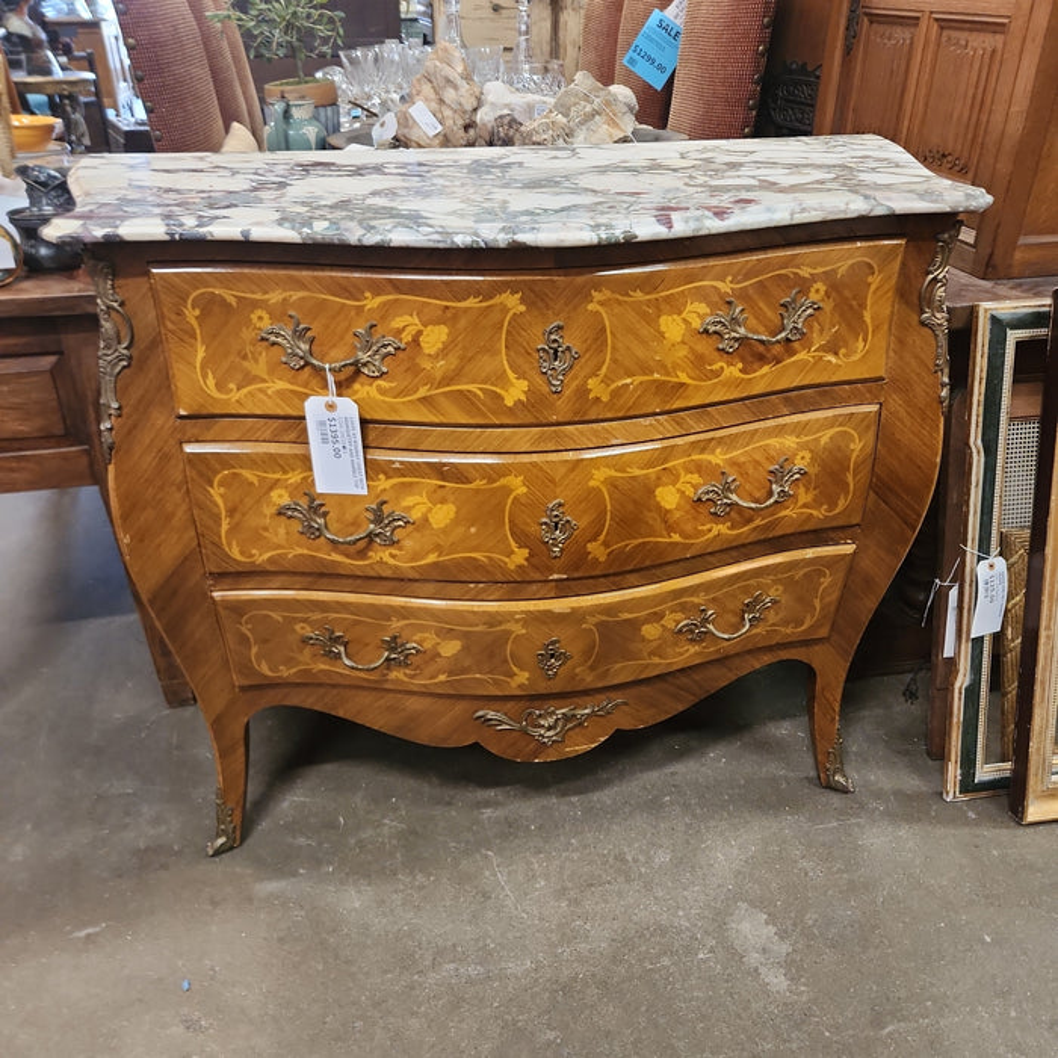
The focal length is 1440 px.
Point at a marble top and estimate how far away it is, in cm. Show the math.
Location: (507, 189)
Endpoints: (53, 227), (975, 189)
Apparent size = √((975 − 53)² + (227 − 189)²) = 923 px
Actual size ≈ 117.3 cm
Distance from the camera = focal length × actual size / apparent size = 1440 × 117.3 / 923 = 183.0 cm
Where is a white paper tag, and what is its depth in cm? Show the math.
Location: (336, 446)
Endpoints: (325, 396), (346, 494)
Apparent size = √((346 − 325)² + (494 − 396)²) = 100 px
Actual size ≈ 12.7 cm
Distance from the camera = focal length × actual size / apparent size = 1440 × 12.7 / 100 = 182.9 cm
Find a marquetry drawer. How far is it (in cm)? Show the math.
Location: (526, 337)
Endpoints: (170, 349), (889, 319)
Apparent size = √((889 − 170)² + (349 − 319)²) = 720 px
Actual size ≈ 89.3 cm
Distance from the camera = focal length × actual size / apparent size = 1440 × 89.3 / 720 = 178.6 cm
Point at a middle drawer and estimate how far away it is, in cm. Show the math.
Location: (535, 502)
Endpoints: (197, 520), (868, 478)
Apparent size = √((868 − 197)² + (520 − 478)²) = 672 px
Actual size ≈ 88.4 cm
Distance from the camera = focal length × actual size / apparent size = 1440 × 88.4 / 672 = 189.4 cm
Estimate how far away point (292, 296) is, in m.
1.75
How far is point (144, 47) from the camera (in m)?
2.69
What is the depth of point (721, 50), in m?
2.59
